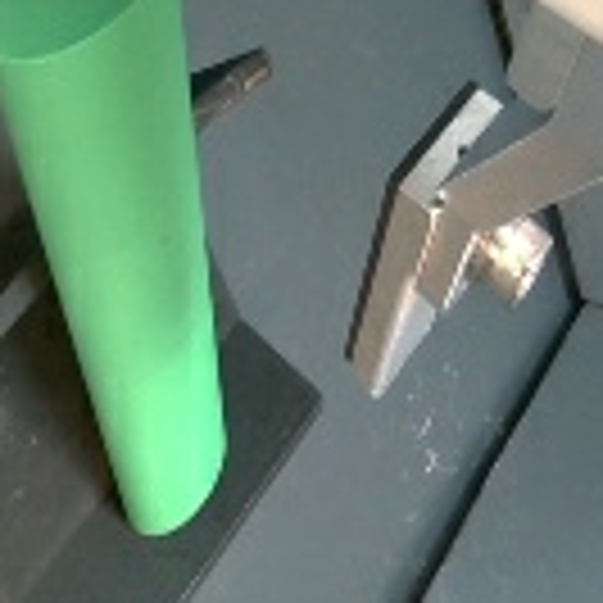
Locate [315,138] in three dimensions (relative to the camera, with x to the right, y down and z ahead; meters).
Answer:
(0.005, -0.053, 0.312)

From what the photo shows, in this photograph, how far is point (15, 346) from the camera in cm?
21.6

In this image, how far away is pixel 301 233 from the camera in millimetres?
309

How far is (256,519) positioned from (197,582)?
0.066 meters

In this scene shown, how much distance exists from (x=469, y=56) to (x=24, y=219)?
25.5 centimetres

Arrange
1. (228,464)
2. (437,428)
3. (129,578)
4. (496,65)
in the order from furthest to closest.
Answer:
(496,65)
(437,428)
(228,464)
(129,578)

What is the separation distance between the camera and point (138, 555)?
9.13 inches

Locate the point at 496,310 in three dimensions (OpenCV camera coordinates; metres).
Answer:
(0.104, 0.004, 0.407)

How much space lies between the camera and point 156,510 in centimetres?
22.3

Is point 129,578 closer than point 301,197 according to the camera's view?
Yes

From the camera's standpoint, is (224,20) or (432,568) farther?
(432,568)

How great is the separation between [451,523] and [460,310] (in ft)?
0.274

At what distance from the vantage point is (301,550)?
1.032ft

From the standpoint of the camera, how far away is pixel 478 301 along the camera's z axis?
0.396m

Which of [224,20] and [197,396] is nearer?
[197,396]

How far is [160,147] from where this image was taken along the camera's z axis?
0.144m

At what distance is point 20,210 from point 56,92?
0.113 meters

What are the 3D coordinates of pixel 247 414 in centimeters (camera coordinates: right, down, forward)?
(-2.0, 3.1, 26.0)

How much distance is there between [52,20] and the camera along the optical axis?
0.392 ft

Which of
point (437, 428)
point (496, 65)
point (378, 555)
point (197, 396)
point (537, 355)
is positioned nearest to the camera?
point (197, 396)

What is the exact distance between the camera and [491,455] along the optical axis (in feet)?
1.342

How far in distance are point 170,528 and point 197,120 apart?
103mm
